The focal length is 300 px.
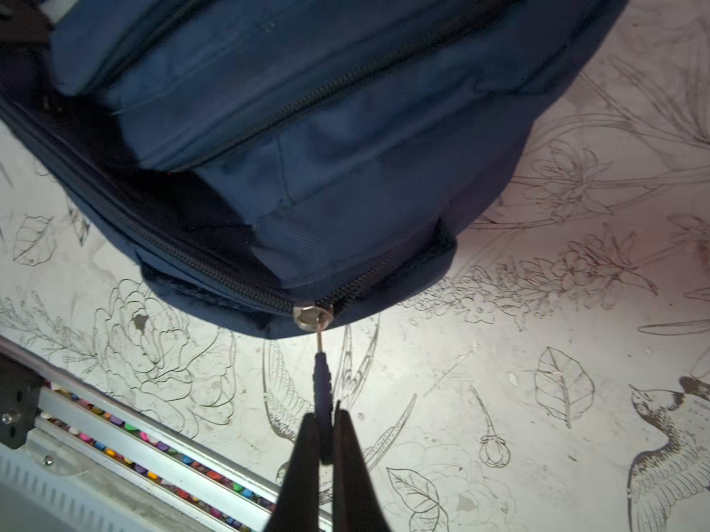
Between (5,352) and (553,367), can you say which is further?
(5,352)

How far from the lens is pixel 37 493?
25.8 centimetres

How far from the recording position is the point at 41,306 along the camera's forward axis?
0.24 metres

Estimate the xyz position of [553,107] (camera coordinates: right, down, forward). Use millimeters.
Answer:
(117, -89, 191)

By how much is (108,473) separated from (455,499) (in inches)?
11.43

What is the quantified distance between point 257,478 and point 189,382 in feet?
0.29

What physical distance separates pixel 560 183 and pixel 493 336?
0.318ft

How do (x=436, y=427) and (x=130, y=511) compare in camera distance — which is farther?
(x=130, y=511)

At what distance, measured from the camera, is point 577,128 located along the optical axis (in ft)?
0.63

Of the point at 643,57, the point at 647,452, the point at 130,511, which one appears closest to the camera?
the point at 643,57

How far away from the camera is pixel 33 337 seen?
0.24 meters

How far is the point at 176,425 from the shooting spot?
0.781 feet

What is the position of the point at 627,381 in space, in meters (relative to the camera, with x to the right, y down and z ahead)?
(0.164, 0.065, 0.204)

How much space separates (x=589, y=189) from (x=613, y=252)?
0.04m

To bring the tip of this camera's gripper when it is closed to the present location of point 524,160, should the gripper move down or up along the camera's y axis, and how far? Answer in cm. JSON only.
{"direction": "up", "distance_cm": 10.9}

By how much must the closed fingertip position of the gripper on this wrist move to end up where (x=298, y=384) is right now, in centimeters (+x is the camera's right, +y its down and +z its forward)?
(-3.2, 3.5, 12.9)

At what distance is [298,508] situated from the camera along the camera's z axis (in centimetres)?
6.1

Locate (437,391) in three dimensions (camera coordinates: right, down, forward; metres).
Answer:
(0.055, 0.081, 0.215)

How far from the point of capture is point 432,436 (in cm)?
21.9

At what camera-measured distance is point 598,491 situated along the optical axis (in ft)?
0.70

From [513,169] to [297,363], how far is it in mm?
188

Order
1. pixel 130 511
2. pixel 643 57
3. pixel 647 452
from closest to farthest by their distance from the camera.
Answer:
pixel 643 57
pixel 647 452
pixel 130 511

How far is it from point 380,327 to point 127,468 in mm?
255

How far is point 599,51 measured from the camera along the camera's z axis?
18.5cm

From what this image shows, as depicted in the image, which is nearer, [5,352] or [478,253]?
[478,253]

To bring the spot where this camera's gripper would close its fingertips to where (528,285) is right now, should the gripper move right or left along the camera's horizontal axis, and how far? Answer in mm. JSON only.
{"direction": "right", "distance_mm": 119}

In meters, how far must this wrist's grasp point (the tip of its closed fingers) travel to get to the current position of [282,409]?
0.15
